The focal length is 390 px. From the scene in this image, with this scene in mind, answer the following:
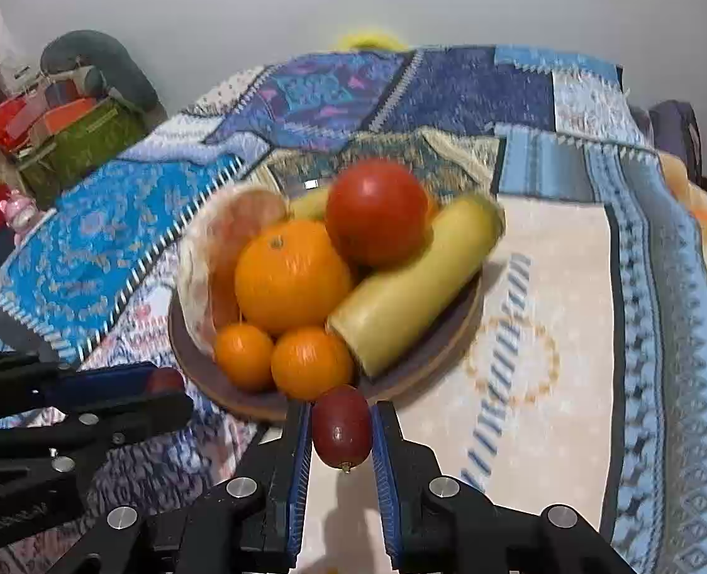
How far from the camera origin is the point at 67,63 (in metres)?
1.07

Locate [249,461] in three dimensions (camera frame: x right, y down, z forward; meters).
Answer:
(-0.026, 0.043, 0.087)

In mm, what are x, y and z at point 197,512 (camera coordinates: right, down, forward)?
(-32, 45, 65)

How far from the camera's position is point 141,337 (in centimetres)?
23.6

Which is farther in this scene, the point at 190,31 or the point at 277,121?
the point at 190,31

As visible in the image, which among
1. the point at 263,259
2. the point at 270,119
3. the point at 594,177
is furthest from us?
the point at 270,119

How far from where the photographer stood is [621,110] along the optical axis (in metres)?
0.35

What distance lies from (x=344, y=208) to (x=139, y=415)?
12.1 centimetres

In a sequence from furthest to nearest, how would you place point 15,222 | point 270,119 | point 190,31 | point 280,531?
point 190,31, point 15,222, point 270,119, point 280,531

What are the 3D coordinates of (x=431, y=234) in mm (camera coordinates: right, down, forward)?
(38, -26, 190)

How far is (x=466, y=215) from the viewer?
0.19 m

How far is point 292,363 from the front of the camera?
16.9 centimetres

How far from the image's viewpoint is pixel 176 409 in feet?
0.47

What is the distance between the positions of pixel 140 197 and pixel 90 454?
0.33 meters

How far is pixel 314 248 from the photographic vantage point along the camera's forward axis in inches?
7.47

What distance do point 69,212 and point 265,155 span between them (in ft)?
0.77

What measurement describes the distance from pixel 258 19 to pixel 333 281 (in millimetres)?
1351

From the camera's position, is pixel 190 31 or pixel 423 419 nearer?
pixel 423 419

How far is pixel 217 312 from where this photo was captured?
8.08 inches

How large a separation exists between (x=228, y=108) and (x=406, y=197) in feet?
1.43

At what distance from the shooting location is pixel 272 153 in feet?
1.32

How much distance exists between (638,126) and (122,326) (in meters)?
0.56

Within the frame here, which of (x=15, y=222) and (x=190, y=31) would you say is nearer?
(x=15, y=222)
